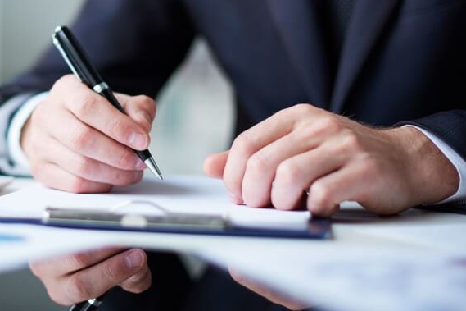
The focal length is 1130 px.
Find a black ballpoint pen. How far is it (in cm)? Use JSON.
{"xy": [92, 80], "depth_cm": 81.7}
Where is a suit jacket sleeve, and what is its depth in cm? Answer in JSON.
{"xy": [118, 23], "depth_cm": 115.1}
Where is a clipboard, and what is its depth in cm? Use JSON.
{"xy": [165, 221], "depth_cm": 65.1}
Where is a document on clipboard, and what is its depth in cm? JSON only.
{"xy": [151, 211], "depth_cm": 68.7}
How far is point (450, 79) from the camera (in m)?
1.01
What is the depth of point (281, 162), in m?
0.70
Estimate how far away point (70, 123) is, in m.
0.79
